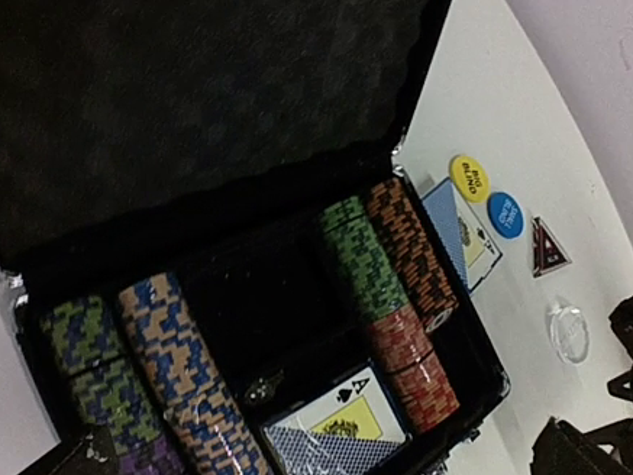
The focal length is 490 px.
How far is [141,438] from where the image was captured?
0.738ft

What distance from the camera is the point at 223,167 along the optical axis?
0.29 meters

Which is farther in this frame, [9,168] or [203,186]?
[203,186]

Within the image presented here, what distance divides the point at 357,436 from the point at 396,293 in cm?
9.9

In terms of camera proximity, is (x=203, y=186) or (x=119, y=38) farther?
(x=203, y=186)

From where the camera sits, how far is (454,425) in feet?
1.07

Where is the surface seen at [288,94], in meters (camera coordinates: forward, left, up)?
(0.285, 0.017, 0.085)

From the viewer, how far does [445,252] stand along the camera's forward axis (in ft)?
1.23

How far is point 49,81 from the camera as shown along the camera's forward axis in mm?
185

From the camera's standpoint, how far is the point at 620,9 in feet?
1.84

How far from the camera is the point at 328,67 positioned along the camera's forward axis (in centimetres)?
29.0

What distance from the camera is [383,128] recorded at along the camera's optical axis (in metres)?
0.37

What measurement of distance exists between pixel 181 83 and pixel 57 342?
146 millimetres

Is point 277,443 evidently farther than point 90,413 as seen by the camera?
Yes

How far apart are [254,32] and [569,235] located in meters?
0.46

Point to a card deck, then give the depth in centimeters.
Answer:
(326, 439), 29.2 centimeters

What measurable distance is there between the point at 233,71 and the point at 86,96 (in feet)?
0.26

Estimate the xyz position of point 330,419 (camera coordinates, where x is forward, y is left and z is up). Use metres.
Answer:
(0.297, -0.009, -0.115)
